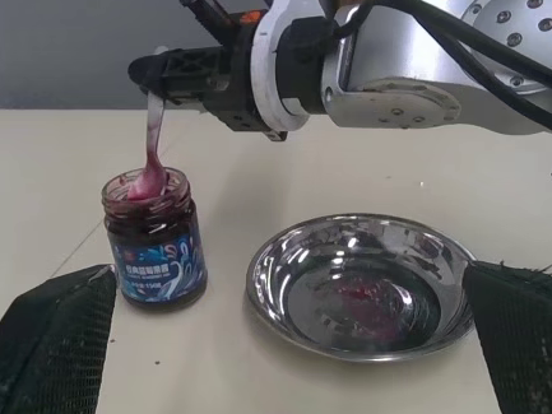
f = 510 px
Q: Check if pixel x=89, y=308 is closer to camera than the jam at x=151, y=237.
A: yes
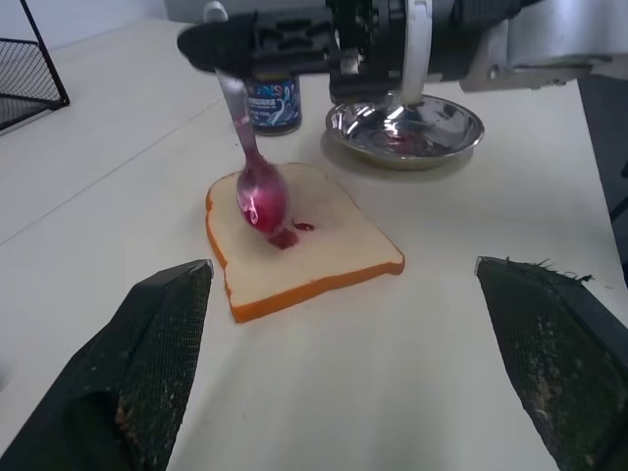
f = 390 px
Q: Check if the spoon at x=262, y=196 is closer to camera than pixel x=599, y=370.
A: no
